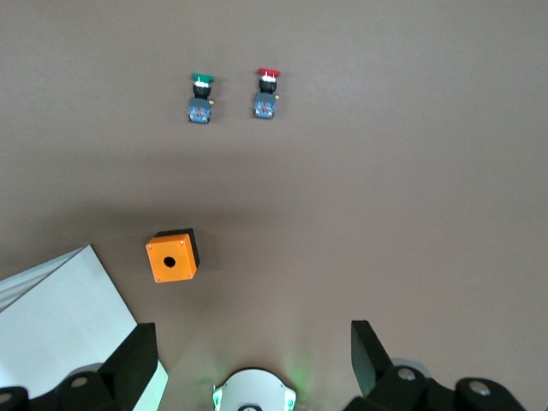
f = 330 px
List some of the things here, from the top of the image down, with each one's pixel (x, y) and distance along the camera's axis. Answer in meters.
orange cube: [173, 256], 0.597 m
white paper box: [64, 314], 0.528 m

